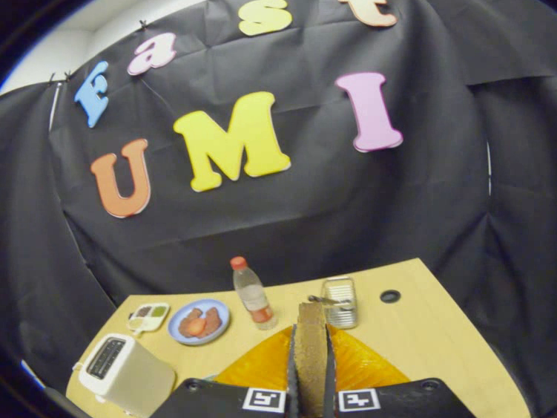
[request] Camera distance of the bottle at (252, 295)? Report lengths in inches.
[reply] The depth is 19.8 inches.
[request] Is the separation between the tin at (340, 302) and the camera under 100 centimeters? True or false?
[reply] True.
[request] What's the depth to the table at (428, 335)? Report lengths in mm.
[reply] It's roughly 356 millimeters from the lens.
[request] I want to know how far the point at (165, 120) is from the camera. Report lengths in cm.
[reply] Its depth is about 75.8 centimeters.
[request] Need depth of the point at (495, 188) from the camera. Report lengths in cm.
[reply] 58.7 centimeters.
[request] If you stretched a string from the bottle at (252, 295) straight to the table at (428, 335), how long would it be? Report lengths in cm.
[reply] My estimate is 40.3 centimeters.
